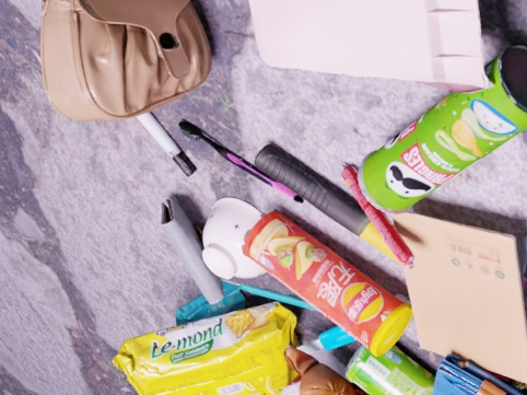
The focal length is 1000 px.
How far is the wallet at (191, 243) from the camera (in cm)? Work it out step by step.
Edges: (164, 201), (219, 301)
Real size across the line of sight ≈ 15.1 cm
Size in pixels = √((219 - 164)² + (301 - 201)²) = 114 px
Distance = focal length × real size / size in pixels = 1000 × 15.1 / 114 = 132.5 cm
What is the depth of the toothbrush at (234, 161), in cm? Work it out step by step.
Edges: (179, 122), (303, 201)
Real size across the line of sight ≈ 17.8 cm
Size in pixels = √((303 - 179)² + (201 - 122)²) = 147 px
Distance = focal length × real size / size in pixels = 1000 × 17.8 / 147 = 121.1 cm
